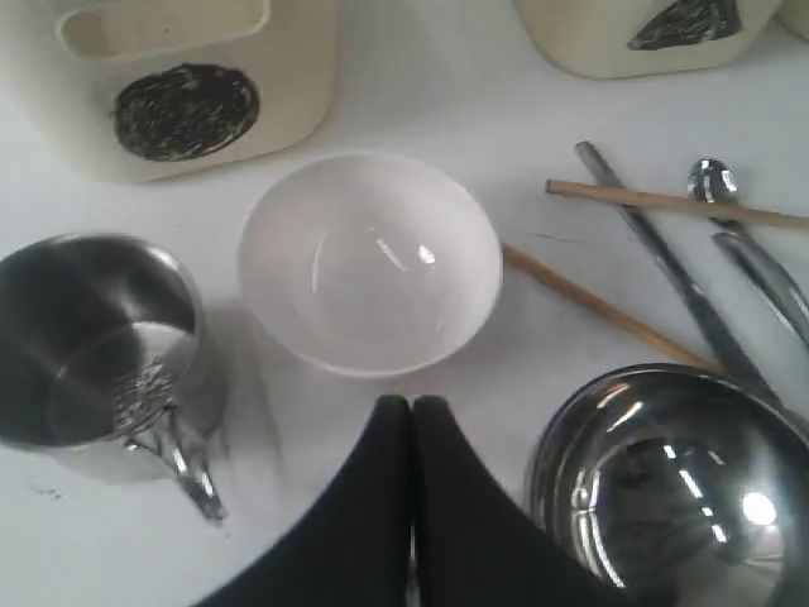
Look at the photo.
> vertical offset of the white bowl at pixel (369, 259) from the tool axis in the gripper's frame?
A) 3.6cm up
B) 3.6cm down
B
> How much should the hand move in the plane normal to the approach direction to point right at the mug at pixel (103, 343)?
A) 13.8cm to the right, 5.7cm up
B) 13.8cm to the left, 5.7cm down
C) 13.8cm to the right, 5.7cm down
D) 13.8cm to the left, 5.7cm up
B
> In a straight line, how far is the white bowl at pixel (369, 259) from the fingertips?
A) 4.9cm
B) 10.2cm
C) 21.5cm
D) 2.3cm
C
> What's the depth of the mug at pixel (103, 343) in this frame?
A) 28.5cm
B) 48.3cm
A
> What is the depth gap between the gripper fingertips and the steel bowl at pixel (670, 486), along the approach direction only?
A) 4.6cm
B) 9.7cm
B
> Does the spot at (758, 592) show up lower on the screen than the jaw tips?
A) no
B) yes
B
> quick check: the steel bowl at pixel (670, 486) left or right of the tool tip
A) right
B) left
A
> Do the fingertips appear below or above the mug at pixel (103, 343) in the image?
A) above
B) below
B
